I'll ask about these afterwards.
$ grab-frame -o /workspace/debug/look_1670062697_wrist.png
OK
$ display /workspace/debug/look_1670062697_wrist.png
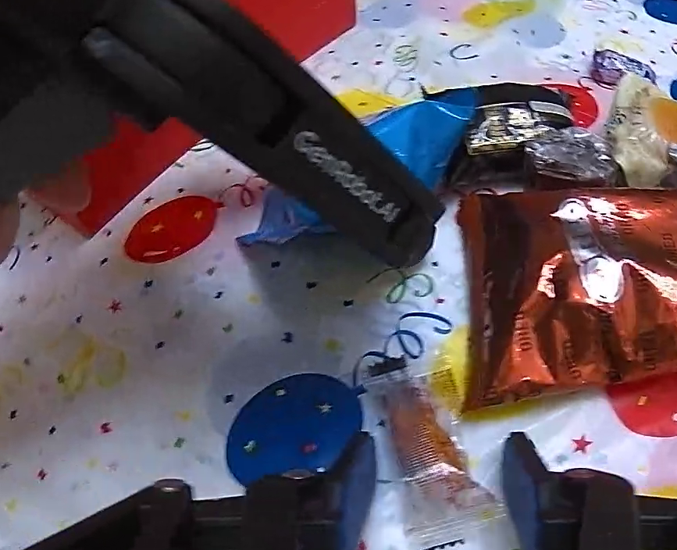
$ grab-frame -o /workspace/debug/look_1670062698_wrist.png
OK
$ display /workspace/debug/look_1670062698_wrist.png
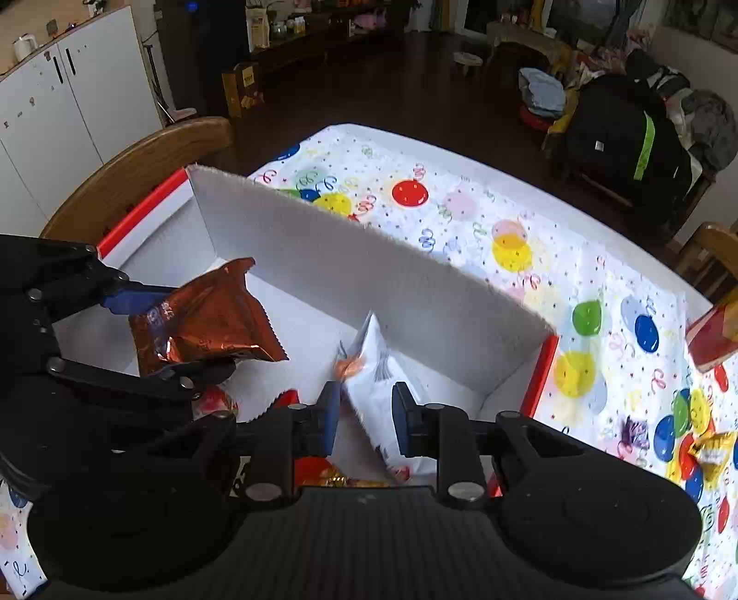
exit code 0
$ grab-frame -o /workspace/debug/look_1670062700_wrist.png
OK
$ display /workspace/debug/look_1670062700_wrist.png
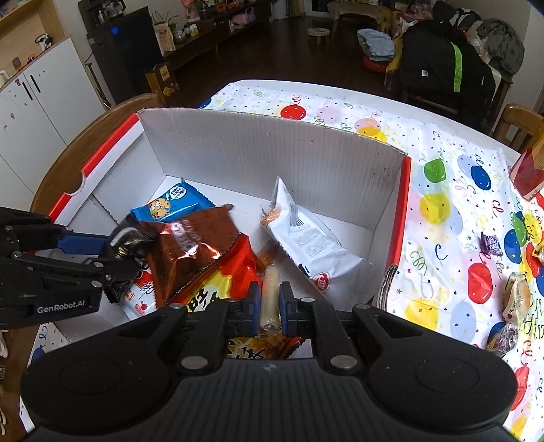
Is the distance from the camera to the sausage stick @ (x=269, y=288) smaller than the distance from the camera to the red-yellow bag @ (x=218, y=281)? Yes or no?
Yes.
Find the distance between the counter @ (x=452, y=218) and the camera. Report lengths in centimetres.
25.2
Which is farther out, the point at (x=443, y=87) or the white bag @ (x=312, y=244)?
point at (x=443, y=87)
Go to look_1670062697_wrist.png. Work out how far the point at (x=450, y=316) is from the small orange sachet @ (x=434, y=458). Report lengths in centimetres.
5.2
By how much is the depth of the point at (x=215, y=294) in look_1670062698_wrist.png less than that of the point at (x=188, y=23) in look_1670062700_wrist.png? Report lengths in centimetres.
187.7
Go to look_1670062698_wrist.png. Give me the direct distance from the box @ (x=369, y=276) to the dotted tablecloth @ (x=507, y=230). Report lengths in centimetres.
21.3
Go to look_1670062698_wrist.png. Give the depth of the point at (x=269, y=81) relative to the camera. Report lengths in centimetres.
211.8
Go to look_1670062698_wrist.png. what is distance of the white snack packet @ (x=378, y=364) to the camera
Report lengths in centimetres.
21.1
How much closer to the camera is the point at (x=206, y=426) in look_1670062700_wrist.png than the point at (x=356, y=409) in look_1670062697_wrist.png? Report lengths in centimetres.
14.1
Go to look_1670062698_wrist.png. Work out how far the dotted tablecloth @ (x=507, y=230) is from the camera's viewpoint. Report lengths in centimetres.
35.2
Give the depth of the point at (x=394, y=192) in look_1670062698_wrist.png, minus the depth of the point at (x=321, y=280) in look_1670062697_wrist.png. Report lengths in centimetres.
15.9
